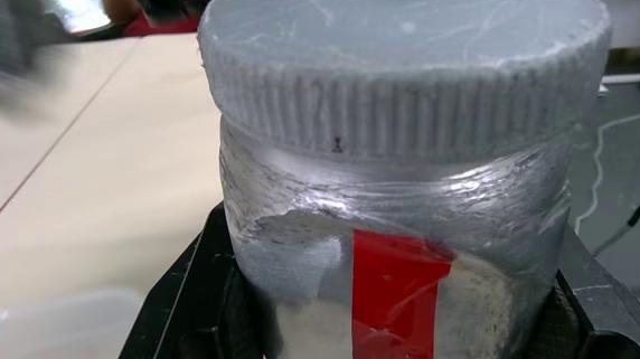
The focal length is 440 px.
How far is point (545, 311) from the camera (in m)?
0.06
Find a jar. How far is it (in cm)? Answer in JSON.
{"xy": [404, 248], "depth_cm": 5.4}
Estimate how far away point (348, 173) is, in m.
0.05
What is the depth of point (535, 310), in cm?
6.3
